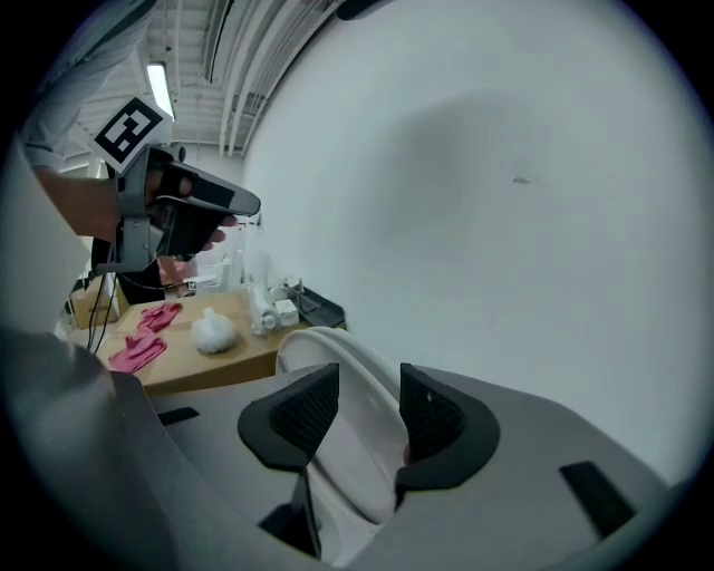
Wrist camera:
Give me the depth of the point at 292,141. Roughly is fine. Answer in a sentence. The distance from the camera to the point at 292,141 is 71 centimeters.
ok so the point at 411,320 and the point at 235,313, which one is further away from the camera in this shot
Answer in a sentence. Measured from the camera, the farther of the point at 411,320 and the point at 235,313 is the point at 235,313.
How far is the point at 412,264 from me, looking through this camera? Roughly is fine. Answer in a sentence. Judging by eye, the point at 412,264 is 32 centimeters from the camera.
